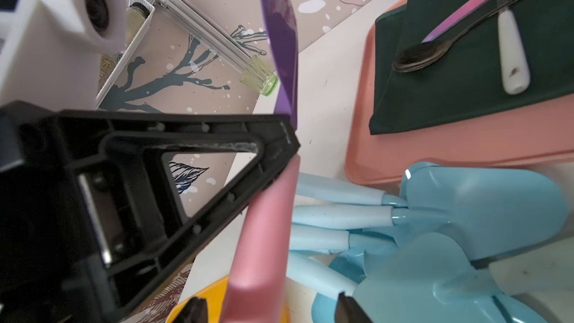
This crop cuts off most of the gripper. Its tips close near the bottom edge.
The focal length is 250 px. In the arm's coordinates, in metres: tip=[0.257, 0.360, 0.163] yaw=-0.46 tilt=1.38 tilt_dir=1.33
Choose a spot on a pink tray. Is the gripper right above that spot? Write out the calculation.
Pink tray: at (538, 123)
Where the gripper would land: (269, 308)
Error right in the image ≈ 0.128 m
Error up in the image ≈ 0.118 m
Image right, in the arm's axes = (cos(yaw), sin(yaw)) = (cos(-0.46), sin(-0.46)) = (0.896, -0.444)
Image up, in the arm's axes = (-sin(yaw), cos(yaw)) = (0.444, 0.896)
Move = error right × image right + error up × image up = 0.128 × (0.896, -0.444) + 0.118 × (0.444, 0.896) = (0.167, 0.049) m
New position = tip + move = (0.257, 0.360) + (0.167, 0.049) = (0.424, 0.409) m
Distance to move = √(0.167² + 0.049²) = 0.174 m
Lined up (within 0.02 m)? 0.174 ≥ 0.02, so no
